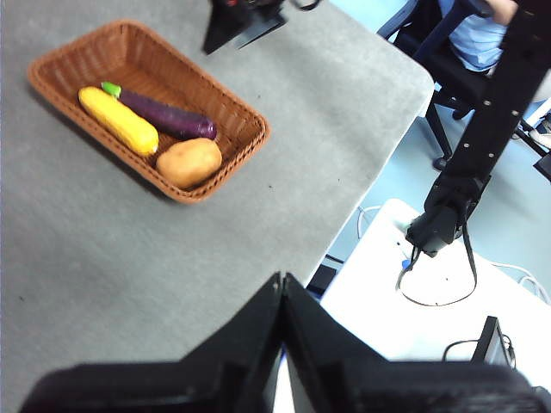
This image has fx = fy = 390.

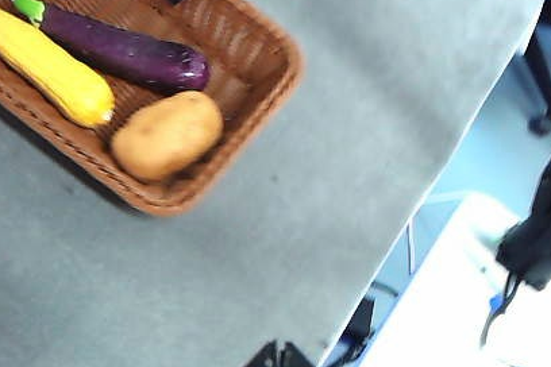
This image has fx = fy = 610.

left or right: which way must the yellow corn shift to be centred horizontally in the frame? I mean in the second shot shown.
right
